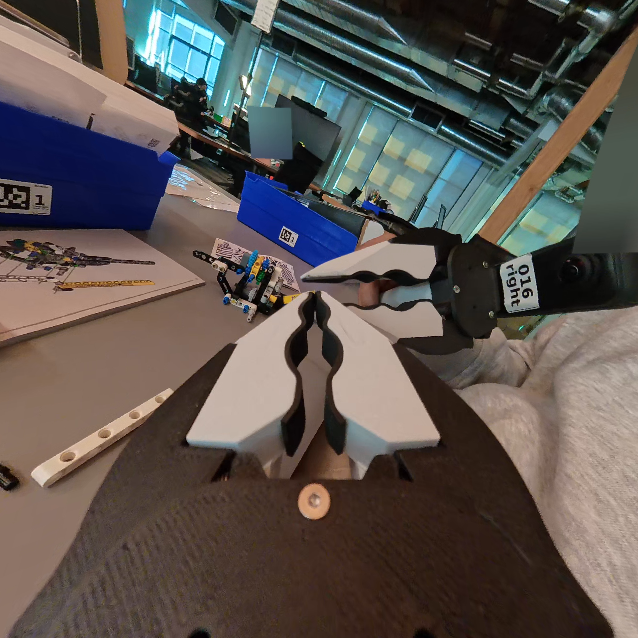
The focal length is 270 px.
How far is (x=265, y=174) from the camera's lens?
2886mm

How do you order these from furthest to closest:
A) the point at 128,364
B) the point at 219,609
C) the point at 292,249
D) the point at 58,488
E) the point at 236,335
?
1. the point at 292,249
2. the point at 236,335
3. the point at 128,364
4. the point at 58,488
5. the point at 219,609

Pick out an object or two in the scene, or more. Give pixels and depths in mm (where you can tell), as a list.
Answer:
- white label [519, 286]: 194 mm
- light grey fleece sleeve [552, 397]

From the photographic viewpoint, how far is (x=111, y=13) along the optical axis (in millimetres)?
362

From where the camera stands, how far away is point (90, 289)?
0.224m

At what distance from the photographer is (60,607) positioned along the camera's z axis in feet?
0.135

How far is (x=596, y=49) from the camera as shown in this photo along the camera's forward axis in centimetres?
252.3

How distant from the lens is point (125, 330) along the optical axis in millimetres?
211

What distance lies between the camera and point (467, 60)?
11.355ft

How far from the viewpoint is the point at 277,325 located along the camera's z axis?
0.105 meters

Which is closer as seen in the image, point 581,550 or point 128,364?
point 581,550

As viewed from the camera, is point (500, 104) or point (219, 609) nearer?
point (219, 609)

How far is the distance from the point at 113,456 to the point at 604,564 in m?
0.213

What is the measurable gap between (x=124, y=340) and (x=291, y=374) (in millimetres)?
184

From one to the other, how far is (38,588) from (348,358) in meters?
0.141

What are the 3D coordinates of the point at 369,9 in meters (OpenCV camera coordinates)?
(0.709, -4.332, 3.746)

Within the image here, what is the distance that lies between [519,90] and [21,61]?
4845mm

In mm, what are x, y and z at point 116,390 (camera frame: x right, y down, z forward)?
(-128, 45, 169)
